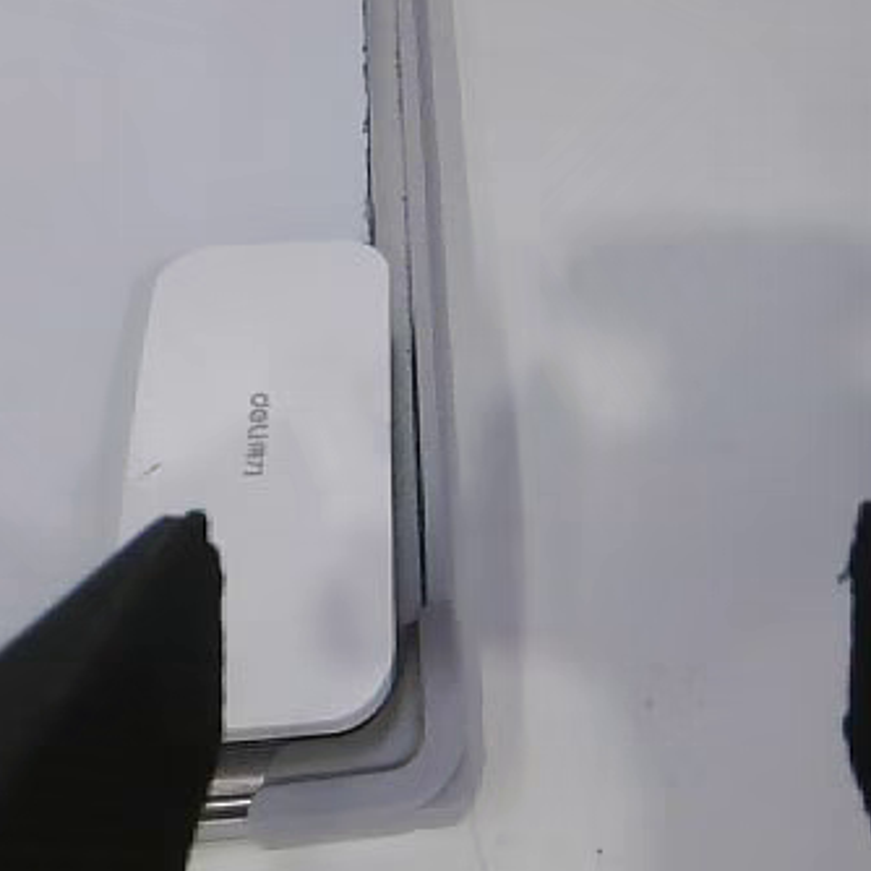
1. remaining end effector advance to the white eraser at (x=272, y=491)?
The approach-axis offset between the TCP and the white eraser at (x=272, y=491) is 6.0 inches.
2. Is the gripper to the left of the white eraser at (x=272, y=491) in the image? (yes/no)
no
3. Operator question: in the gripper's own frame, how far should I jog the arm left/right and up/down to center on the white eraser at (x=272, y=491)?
In the tool frame, pointing the fingers straight at the white eraser at (x=272, y=491) calls for a shift of 2.2 inches left and 3.3 inches down.
